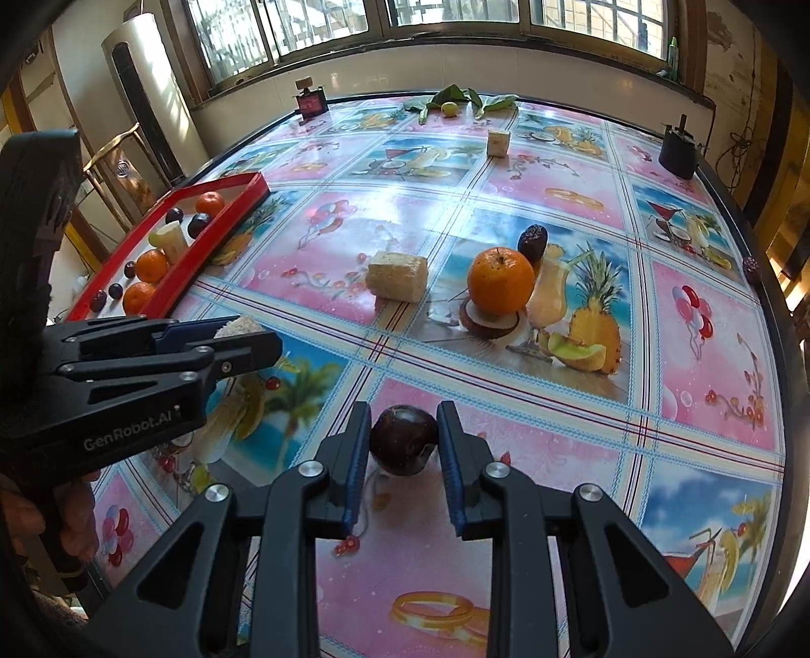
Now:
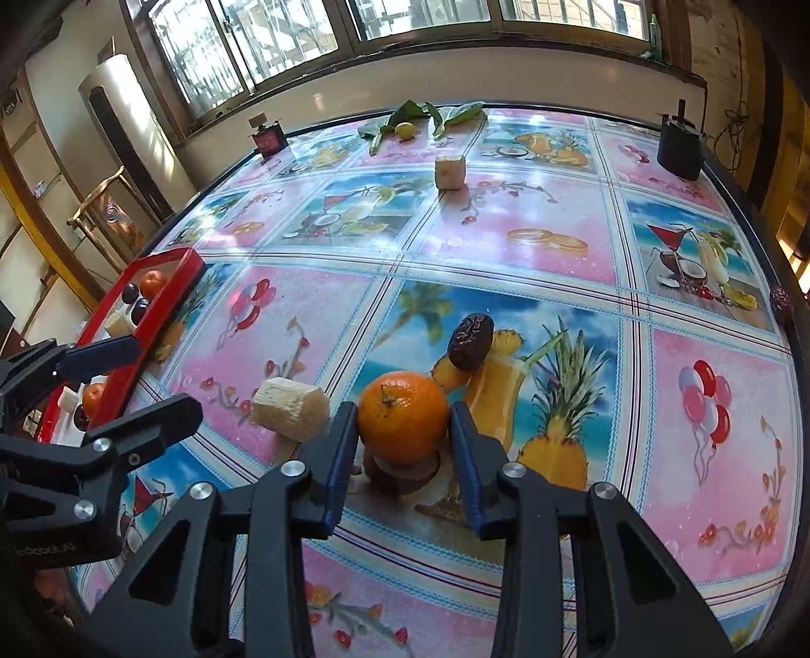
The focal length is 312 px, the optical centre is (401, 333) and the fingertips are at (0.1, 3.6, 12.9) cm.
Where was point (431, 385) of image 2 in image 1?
[523, 258]
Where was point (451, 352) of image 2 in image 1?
[522, 245]
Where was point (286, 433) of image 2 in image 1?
[394, 294]
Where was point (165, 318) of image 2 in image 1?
[227, 231]
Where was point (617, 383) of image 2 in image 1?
[630, 285]
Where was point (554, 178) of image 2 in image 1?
[576, 160]
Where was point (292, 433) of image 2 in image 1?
[404, 290]
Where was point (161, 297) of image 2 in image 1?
[228, 211]
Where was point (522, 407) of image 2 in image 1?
[570, 289]
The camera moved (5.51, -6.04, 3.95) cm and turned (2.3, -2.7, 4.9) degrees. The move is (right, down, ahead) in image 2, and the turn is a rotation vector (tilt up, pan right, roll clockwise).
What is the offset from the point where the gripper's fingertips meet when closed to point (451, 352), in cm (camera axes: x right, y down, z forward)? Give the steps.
Match in image 1: (522, 245)
Lens distortion: too large to triangulate
Estimated depth ~ 13.3 cm
Right of the camera = (x - centre x) * depth / focal length = (451 - 401) * 13.3 / 312 = 2.1 cm
Down from the camera = (y - centre y) * depth / focal length = (352 - 333) * 13.3 / 312 = 0.8 cm
From the fingertips = (right, down, depth) - fingertips = (2.1, 0.8, 13.3) - (0.1, 3.6, 12.9) = (2.0, -2.8, 0.4) cm
Would closing now pinch that exact spot? no
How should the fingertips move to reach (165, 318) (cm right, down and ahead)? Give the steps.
Match in image 1: (227, 231)
Lens distortion: too large to triangulate
Estimated depth ~ 21.9 cm
Right of the camera ~ -21.0 cm
Down from the camera ~ -1.3 cm
From the fingertips = (right, down, depth) - fingertips = (-21.0, -1.3, 21.9) - (0.1, 3.6, 12.9) = (-21.1, -4.9, 9.0) cm
Would closing now pinch that exact spot? no
